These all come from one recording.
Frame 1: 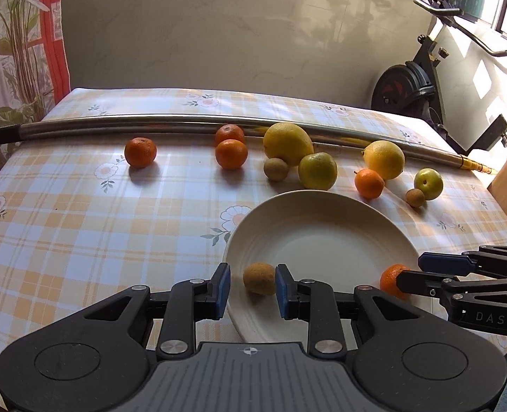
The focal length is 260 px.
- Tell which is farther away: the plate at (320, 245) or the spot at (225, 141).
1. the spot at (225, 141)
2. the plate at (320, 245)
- 1
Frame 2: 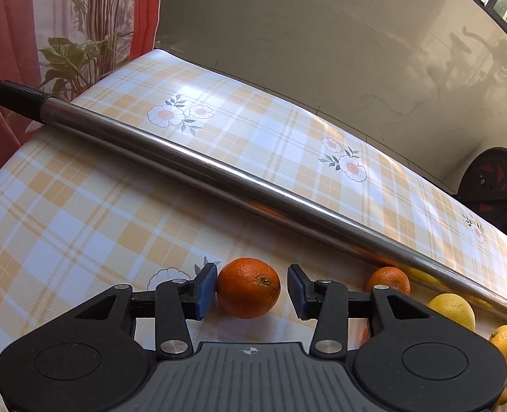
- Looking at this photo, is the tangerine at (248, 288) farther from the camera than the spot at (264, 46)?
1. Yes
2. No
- 2
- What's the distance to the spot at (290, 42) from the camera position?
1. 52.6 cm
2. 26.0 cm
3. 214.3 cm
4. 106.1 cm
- 4
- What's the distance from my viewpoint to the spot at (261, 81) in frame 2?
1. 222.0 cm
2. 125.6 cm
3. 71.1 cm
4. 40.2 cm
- 2
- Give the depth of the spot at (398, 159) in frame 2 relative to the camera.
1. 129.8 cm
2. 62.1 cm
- 1
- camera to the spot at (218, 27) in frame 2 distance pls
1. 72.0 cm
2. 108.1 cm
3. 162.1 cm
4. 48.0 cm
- 2
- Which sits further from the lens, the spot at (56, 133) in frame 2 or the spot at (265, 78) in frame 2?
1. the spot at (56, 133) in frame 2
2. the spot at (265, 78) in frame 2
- 2
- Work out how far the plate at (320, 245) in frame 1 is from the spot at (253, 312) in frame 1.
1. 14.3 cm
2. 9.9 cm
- 2
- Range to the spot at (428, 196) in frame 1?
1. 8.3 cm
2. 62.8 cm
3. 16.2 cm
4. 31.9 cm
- 4
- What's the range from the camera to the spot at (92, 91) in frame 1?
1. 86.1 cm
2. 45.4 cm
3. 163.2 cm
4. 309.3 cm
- 2
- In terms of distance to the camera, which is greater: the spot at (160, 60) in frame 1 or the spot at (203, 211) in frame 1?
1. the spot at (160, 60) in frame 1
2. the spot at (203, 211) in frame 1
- 1
